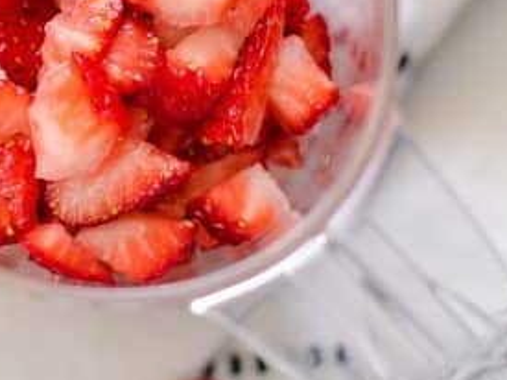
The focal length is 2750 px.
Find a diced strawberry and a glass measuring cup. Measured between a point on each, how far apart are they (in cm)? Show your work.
Diced strawberry: at (246, 89), depth ≈ 37.9 cm
Glass measuring cup: at (353, 187), depth ≈ 39.9 cm
Gap across the image ≈ 2.3 cm
Depth gap = 39.9 - 37.9 = 2.0 cm
Straight-line distance = √(gap across the image² + depth gap²) = √(2.3² + 2.0²) = 3.0 cm
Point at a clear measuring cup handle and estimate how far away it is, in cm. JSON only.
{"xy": [404, 325], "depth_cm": 41.6}
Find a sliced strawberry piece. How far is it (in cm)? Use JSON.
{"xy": [117, 185], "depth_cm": 38.2}
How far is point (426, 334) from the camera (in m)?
0.41
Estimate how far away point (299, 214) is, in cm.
39.6
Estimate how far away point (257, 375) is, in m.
0.44
